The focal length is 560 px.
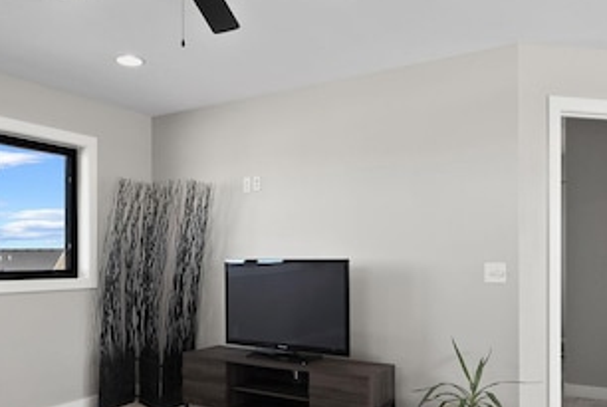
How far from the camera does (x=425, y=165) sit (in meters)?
3.62

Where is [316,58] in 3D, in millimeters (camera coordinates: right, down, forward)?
(78, -885, 3572)

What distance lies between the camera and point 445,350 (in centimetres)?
344

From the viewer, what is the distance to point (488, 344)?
10.9 ft

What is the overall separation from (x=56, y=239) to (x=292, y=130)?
1.98 meters

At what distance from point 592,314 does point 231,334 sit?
120 inches

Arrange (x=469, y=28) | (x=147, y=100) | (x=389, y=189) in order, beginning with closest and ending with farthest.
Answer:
(x=469, y=28)
(x=389, y=189)
(x=147, y=100)

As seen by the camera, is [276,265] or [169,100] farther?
[169,100]

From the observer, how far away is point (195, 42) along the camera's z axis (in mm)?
3307

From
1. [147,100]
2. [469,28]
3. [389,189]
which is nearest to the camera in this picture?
[469,28]

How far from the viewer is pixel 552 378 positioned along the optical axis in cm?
322

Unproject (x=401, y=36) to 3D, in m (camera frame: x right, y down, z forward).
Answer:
(0.55, -0.92, 3.24)

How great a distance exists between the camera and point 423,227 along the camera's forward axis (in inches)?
141

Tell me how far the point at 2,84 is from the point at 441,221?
304cm

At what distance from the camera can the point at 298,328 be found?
3624 mm

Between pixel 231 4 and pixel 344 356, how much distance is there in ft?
7.05

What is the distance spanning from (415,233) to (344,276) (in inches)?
21.8

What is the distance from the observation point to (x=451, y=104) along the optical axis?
3.55 m

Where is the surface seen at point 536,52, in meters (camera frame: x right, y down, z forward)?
(1.35, -0.86, 3.37)

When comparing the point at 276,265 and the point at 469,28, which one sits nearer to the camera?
the point at 469,28

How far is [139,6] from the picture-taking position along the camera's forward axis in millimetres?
2843

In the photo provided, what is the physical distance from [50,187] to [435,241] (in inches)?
112

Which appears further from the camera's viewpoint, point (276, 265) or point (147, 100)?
point (147, 100)
